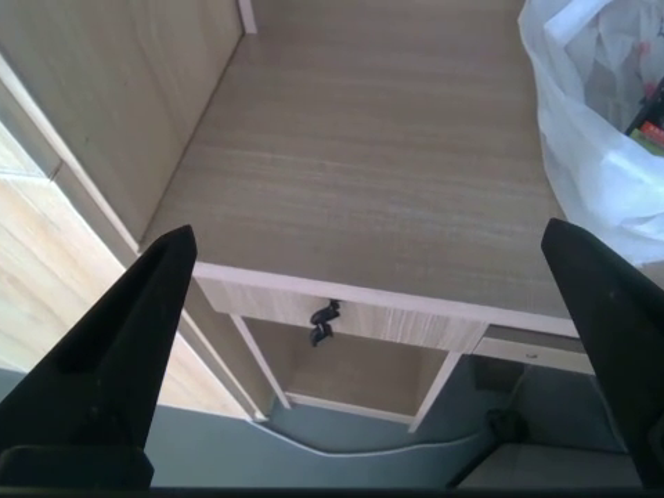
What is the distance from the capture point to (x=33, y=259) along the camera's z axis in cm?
37.5

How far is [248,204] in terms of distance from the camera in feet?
1.28

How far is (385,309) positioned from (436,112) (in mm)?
198

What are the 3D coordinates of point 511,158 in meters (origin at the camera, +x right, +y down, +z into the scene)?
(0.160, -0.081, 0.410)

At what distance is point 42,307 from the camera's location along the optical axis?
1.555 ft

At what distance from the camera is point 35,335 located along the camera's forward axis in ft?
1.86

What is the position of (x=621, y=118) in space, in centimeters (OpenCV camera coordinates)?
(26.7, -12.0, 42.3)

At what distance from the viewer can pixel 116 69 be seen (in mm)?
309

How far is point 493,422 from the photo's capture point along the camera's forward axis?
887 mm

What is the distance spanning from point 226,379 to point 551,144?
497 millimetres

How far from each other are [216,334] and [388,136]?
0.31 metres

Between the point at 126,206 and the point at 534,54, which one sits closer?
the point at 126,206

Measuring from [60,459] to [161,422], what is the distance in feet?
3.11

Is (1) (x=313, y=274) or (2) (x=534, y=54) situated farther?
(2) (x=534, y=54)

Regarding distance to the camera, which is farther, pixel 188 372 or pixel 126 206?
pixel 188 372

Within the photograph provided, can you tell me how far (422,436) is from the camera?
87.9cm

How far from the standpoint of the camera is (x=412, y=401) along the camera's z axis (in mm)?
814

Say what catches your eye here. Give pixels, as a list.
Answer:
- shopping bag [637, 139]
